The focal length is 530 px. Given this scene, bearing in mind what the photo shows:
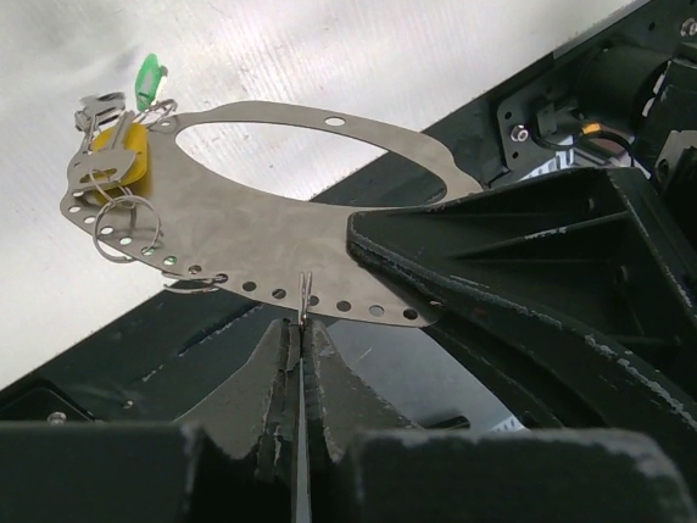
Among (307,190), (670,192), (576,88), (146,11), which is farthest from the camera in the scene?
(576,88)

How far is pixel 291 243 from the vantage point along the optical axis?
182 mm

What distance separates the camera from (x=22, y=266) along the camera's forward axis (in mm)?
334

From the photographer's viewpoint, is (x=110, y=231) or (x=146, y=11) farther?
(x=146, y=11)

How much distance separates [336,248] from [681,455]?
108 mm

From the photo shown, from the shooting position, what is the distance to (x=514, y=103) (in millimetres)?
431

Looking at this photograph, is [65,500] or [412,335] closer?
[65,500]

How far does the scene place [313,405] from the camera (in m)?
0.08

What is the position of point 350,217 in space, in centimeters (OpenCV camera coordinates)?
(0.0, -1.5, 18.2)

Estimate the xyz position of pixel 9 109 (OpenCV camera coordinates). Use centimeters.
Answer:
(-19.2, -8.6, 28.3)

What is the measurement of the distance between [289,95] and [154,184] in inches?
6.82

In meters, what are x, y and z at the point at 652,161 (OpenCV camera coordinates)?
(0.205, -0.067, 0.371)

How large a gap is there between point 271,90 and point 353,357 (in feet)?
0.92

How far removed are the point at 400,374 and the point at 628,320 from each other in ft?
1.46

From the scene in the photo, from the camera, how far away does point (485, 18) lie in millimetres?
383

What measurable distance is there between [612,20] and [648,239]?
1.198ft

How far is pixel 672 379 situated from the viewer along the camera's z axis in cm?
12.1

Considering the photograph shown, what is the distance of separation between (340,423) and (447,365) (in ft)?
1.79

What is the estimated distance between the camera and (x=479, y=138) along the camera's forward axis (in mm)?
442

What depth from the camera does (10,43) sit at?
10.51 inches

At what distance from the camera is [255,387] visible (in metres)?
0.09

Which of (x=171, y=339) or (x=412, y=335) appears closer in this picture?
(x=171, y=339)

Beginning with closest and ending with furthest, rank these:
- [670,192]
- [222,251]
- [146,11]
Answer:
[670,192]
[222,251]
[146,11]
